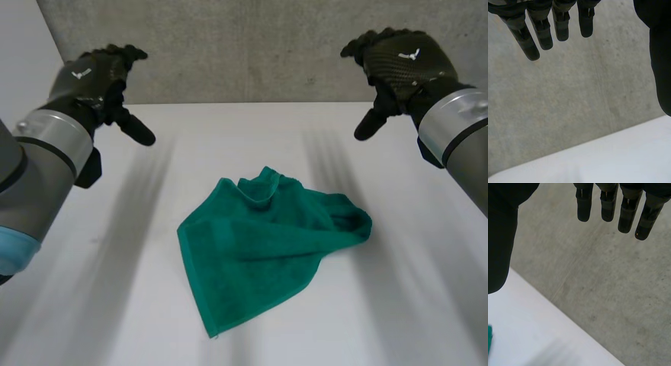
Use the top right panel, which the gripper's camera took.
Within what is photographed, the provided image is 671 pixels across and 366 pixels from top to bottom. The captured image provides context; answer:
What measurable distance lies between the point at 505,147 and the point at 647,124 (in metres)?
0.633

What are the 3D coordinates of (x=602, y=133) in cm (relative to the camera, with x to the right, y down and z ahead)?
(11.0, 19.9, 69.2)

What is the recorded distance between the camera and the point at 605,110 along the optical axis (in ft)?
2.255

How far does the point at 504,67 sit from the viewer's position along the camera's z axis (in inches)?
24.35

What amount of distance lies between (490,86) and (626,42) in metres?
0.610

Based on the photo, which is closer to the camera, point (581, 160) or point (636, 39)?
point (581, 160)

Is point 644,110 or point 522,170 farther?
point 644,110

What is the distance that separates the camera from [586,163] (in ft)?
1.692

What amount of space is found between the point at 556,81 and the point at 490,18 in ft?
1.138

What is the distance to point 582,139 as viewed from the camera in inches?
26.78

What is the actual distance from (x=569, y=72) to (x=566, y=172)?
38.6 centimetres

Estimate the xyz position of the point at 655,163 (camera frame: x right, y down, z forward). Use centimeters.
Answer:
(22.2, 21.2, 41.4)

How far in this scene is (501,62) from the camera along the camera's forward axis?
61.6cm

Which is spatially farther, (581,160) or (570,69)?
(570,69)

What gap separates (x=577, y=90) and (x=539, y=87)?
0.159m

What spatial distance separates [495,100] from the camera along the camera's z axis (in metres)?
0.622

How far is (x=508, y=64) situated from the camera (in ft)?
2.034

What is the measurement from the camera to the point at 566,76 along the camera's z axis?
65.4 centimetres

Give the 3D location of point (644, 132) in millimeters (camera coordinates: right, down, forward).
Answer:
(273, 175, 610)

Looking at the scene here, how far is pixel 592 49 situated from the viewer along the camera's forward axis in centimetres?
66.3

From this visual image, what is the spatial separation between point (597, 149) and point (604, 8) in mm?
607
